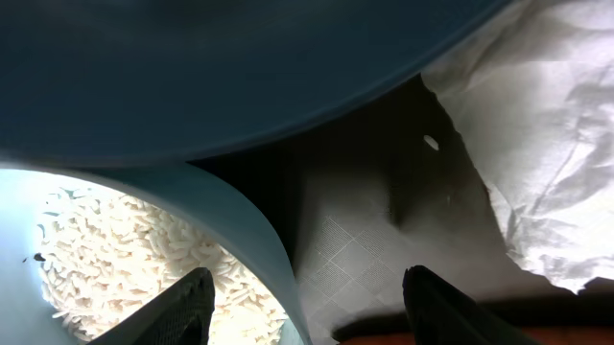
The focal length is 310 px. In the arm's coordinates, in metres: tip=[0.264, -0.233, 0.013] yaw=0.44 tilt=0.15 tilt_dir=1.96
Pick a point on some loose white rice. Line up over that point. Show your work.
Loose white rice: pixel (134, 254)
Spot straight below the gripper: (306, 245)
Offset right in the picture ≈ -0.060 m
Offset up in the picture ≈ 0.002 m
Picture right, in the arm's axes = (cos(yaw), sin(yaw)) = (cos(0.44), sin(0.44)) = (0.905, 0.426)
Picture up, in the arm's axes = (-sin(yaw), cos(yaw)) = (-0.426, 0.905)
Move = offset right × picture right + offset up × picture up = -0.060 × (0.905, 0.426) + 0.002 × (-0.426, 0.905) = (-0.055, -0.024) m
Goal = tip + move = (0.264, -0.233) + (-0.055, -0.024) = (0.209, -0.257) m
Length of the move = √((-0.055)² + (-0.024)²) = 0.060 m
Lined up before the move (within 0.02 m)? 0.060 ≥ 0.02, so no
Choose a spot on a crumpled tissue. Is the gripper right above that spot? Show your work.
Crumpled tissue: pixel (542, 125)
Spot straight below the gripper: (306, 245)
Offset right in the picture ≈ 0.057 m
Offset up in the picture ≈ 0.051 m
Picture right, in the arm's axes = (cos(yaw), sin(yaw)) = (cos(0.44), sin(0.44)) = (0.905, 0.426)
Picture up, in the arm's axes = (-sin(yaw), cos(yaw)) = (-0.426, 0.905)
Move = offset right × picture right + offset up × picture up = 0.057 × (0.905, 0.426) + 0.051 × (-0.426, 0.905) = (0.030, 0.070) m
Goal = tip + move = (0.264, -0.233) + (0.030, 0.070) = (0.294, -0.163) m
Length of the move = √(0.030² + 0.070²) = 0.076 m
Lined up (within 0.02 m)? 0.076 ≥ 0.02, so no
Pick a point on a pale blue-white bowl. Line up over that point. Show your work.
Pale blue-white bowl: pixel (259, 243)
Spot straight below the gripper: (306, 245)
Offset right in the picture ≈ -0.011 m
Offset up in the picture ≈ 0.021 m
Picture right, in the arm's axes = (cos(yaw), sin(yaw)) = (cos(0.44), sin(0.44)) = (0.905, 0.426)
Picture up, in the arm's axes = (-sin(yaw), cos(yaw)) = (-0.426, 0.905)
Move = offset right × picture right + offset up × picture up = -0.011 × (0.905, 0.426) + 0.021 × (-0.426, 0.905) = (-0.019, 0.014) m
Goal = tip + move = (0.264, -0.233) + (-0.019, 0.014) = (0.245, -0.219) m
Length of the move = √((-0.019)² + 0.014²) = 0.024 m
Lined up before the move (within 0.02 m)? 0.024 ≥ 0.02, so no
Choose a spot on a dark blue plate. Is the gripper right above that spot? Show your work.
Dark blue plate: pixel (240, 66)
Spot straight below the gripper: (306, 245)
Offset right in the picture ≈ -0.015 m
Offset up in the picture ≈ 0.064 m
Picture right, in the arm's axes = (cos(yaw), sin(yaw)) = (cos(0.44), sin(0.44)) = (0.905, 0.426)
Picture up, in the arm's axes = (-sin(yaw), cos(yaw)) = (-0.426, 0.905)
Move = offset right × picture right + offset up × picture up = -0.015 × (0.905, 0.426) + 0.064 × (-0.426, 0.905) = (-0.041, 0.052) m
Goal = tip + move = (0.264, -0.233) + (-0.041, 0.052) = (0.223, -0.181) m
Length of the move = √((-0.041)² + 0.052²) = 0.066 m
Lined up (within 0.02 m)? 0.066 ≥ 0.02, so no
